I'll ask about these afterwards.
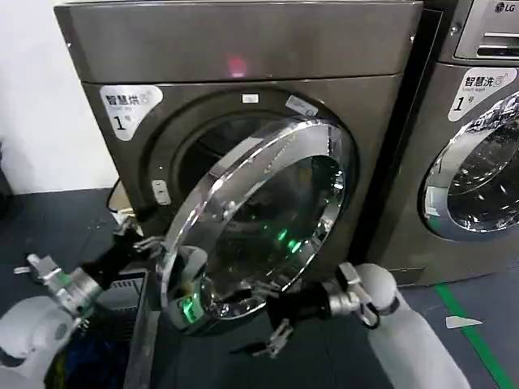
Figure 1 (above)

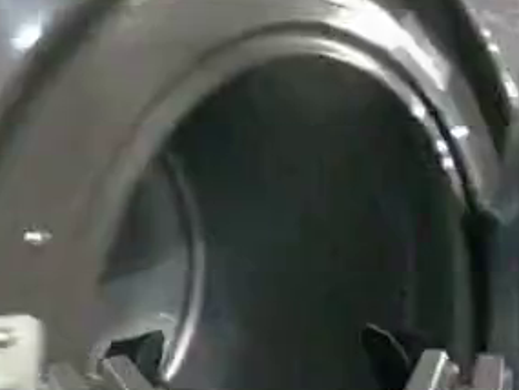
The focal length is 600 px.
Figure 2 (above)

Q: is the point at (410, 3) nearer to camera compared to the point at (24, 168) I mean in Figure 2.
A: no
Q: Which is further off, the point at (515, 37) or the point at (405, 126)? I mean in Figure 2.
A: point at (515, 37)
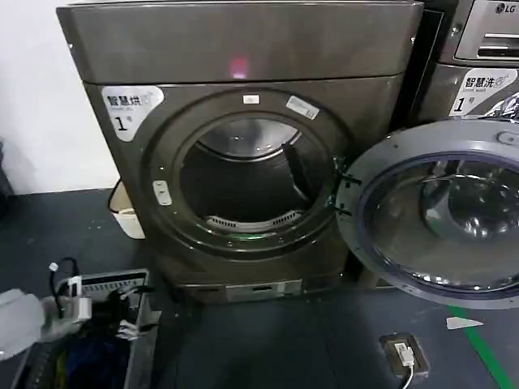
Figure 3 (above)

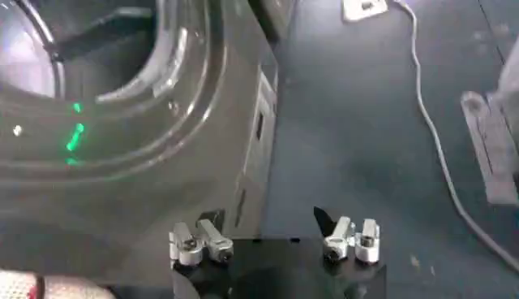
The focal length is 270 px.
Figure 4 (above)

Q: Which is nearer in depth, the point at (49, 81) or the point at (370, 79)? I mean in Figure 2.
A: point at (49, 81)
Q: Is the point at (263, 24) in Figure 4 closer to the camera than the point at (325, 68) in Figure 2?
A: no
